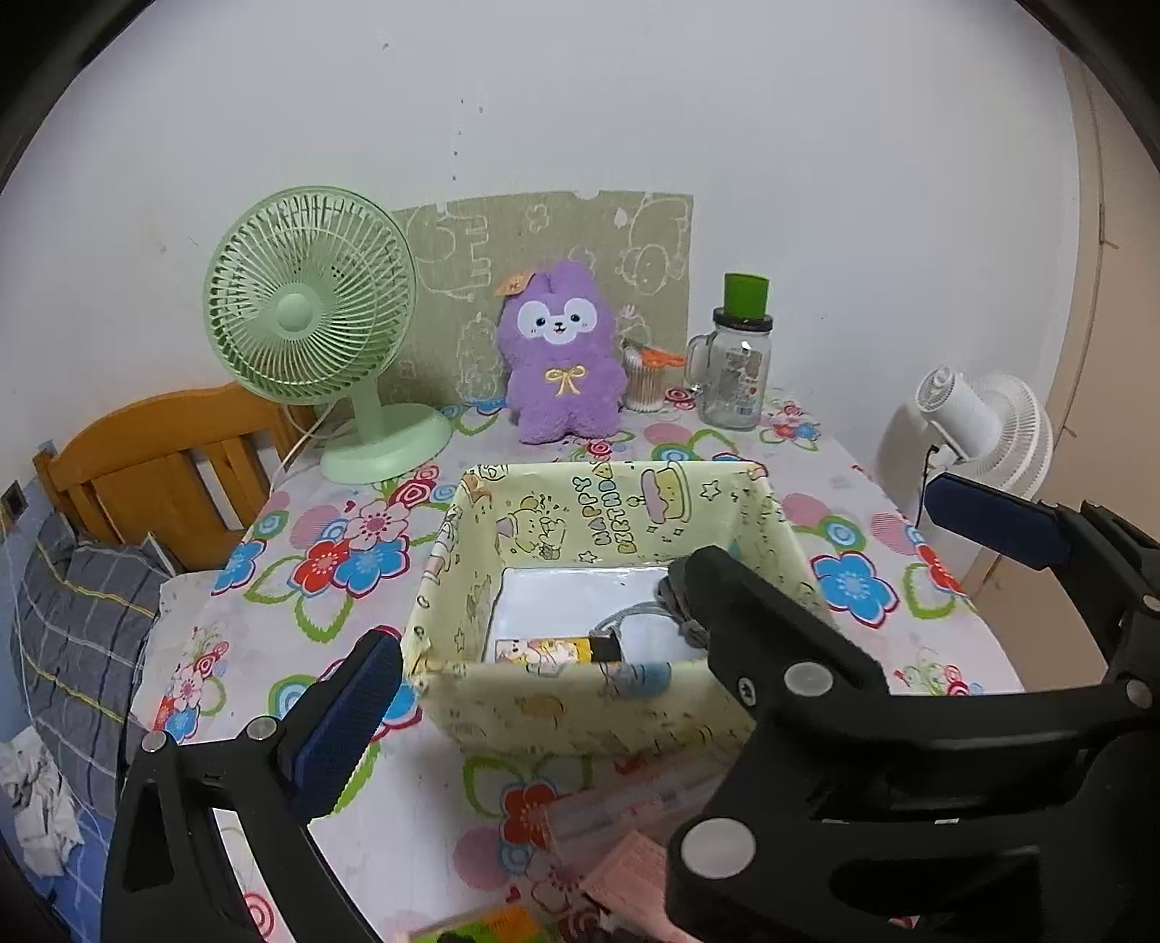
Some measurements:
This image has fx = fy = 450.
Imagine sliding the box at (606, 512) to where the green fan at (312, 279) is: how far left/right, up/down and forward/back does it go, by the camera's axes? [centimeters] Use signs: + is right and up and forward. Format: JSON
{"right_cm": -24.1, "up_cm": 19.2, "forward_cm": -1.3}
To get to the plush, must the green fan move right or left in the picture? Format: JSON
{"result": "right"}
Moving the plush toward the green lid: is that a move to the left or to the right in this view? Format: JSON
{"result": "right"}
